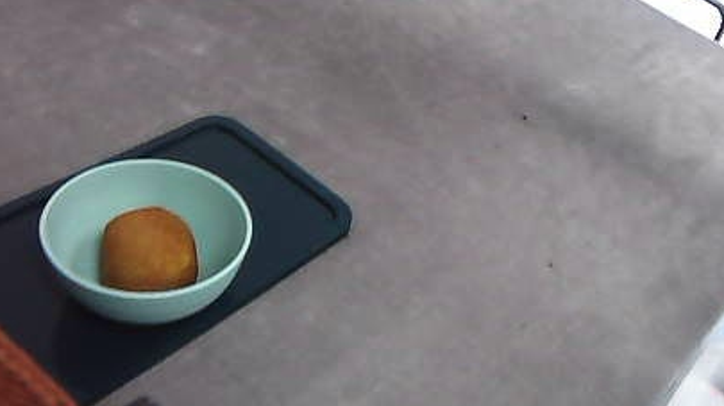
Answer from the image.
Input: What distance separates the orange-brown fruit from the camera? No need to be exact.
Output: about 50 centimetres
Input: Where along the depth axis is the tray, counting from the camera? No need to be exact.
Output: about 61 centimetres
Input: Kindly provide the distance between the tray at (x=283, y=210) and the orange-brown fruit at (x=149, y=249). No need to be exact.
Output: about 13 centimetres
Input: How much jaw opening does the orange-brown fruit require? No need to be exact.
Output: about 6 centimetres
